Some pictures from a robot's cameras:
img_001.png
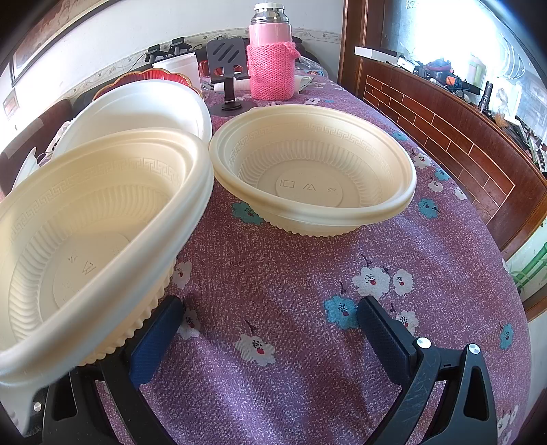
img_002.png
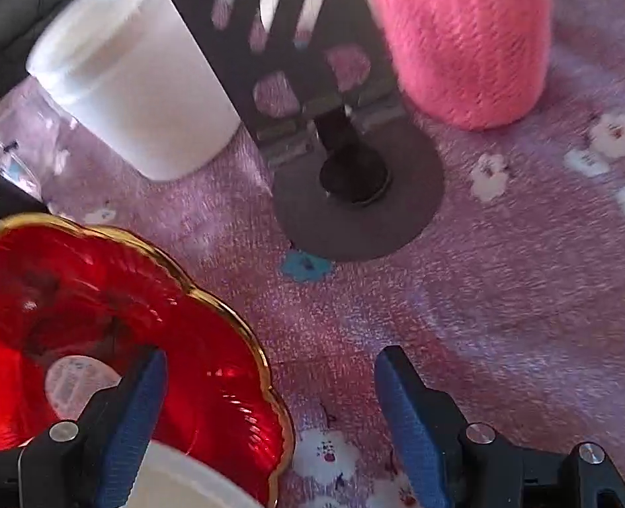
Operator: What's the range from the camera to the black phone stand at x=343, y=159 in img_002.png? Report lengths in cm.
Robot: Looks like 19.2 cm.
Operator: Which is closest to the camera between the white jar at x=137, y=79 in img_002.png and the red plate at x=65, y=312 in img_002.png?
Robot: It looks like the red plate is nearer.
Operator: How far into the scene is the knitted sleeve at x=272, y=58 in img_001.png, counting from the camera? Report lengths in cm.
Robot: I'd say 23.4 cm.
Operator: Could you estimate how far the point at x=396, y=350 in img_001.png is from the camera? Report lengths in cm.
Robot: It's 6.5 cm away.
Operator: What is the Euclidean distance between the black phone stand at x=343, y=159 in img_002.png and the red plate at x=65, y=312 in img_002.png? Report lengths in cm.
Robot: It comes to 14.0 cm.
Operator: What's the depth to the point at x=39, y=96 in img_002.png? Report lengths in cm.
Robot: Close to 36.9 cm.
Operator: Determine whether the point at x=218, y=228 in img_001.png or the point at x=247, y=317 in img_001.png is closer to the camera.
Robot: Closer: the point at x=247, y=317 in img_001.png
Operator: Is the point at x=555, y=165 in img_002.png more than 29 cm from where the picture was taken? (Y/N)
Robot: N.
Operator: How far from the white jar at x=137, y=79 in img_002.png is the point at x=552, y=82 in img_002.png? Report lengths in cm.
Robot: Estimated: 20.5 cm.
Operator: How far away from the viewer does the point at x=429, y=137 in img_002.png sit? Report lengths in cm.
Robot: It's 18.5 cm away.
